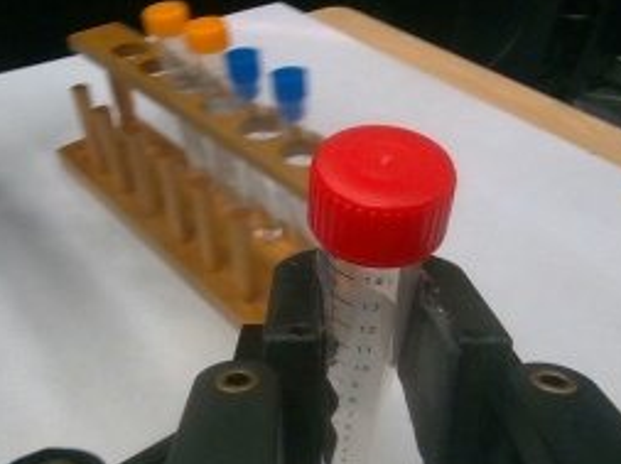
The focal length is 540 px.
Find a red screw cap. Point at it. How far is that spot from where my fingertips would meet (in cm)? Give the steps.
Where the fingertips would meet: at (352, 300), depth ≈ 11.2 cm
Red screw cap: at (381, 182), depth ≈ 5.9 cm
Forward = object depth − fingertip depth = 5.9 − 11.2 = -5.3 cm
Right of the fingertips ≈ -0.1 cm
Down from the fingertips ≈ -1.6 cm
Straight-line distance = √(forward² + right² + down²) = √((-5.3)² + (-0.1)² + (-1.6)²) = 5.5 cm
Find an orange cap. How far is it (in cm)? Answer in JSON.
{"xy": [165, 15], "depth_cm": 25.9}
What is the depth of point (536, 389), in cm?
6.8
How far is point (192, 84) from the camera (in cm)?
28.8
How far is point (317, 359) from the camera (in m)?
0.074
